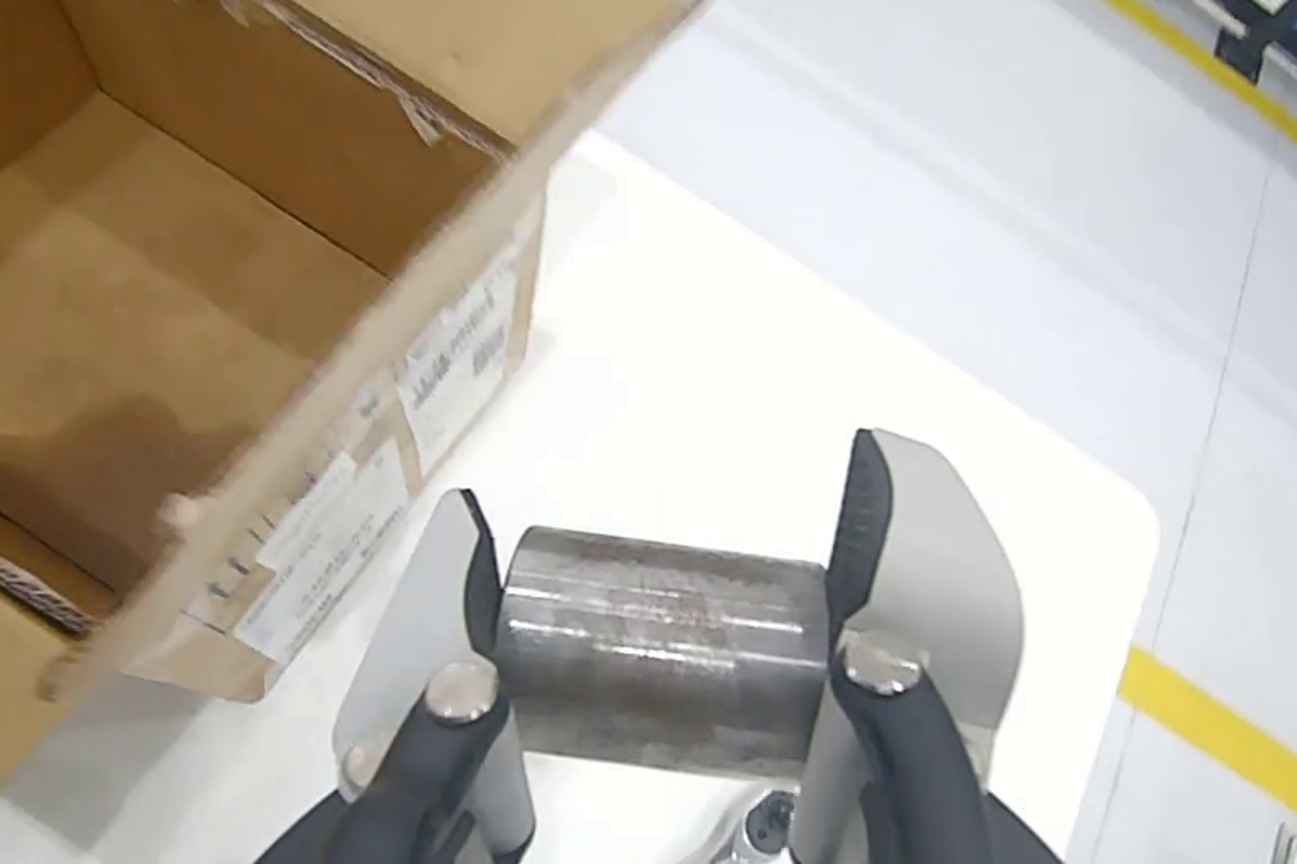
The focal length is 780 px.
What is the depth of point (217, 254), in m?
0.420
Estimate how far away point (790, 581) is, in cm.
11.7
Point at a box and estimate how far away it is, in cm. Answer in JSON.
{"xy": [123, 141], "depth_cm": 42.5}
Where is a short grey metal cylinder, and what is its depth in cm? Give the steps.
Location: (633, 652)
Edges: (646, 764), (675, 548)
Size in pixels = √((675 − 646)² + (764 − 548)²) = 218 px
Actual size ≈ 3.1 cm
Distance = focal length × actual size ÷ size in pixels = 780 × 3.1 ÷ 218 = 11.1 cm
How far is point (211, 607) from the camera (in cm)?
25.1
